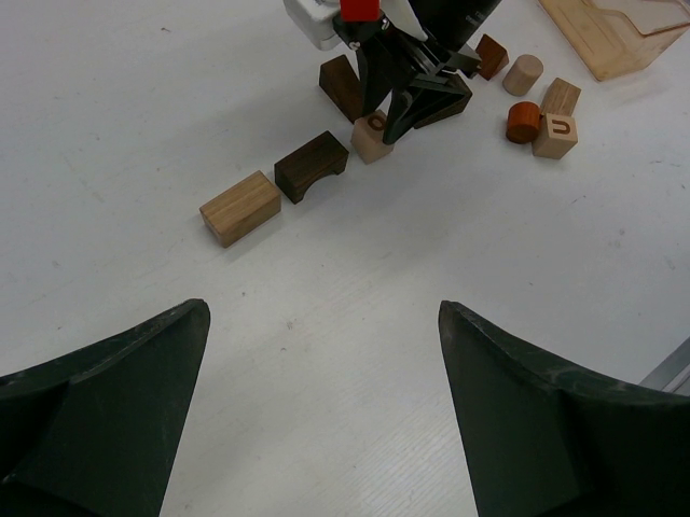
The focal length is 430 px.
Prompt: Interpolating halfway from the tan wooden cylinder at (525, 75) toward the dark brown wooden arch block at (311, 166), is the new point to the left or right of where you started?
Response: left

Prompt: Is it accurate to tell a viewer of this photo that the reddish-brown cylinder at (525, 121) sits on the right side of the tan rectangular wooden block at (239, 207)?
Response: yes

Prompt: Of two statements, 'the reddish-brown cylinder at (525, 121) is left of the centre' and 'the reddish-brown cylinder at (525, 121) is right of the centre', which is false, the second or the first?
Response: the first

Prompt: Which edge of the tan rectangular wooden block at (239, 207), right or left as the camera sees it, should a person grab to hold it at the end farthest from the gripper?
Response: left

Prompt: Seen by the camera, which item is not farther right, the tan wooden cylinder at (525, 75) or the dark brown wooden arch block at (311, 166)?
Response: the dark brown wooden arch block

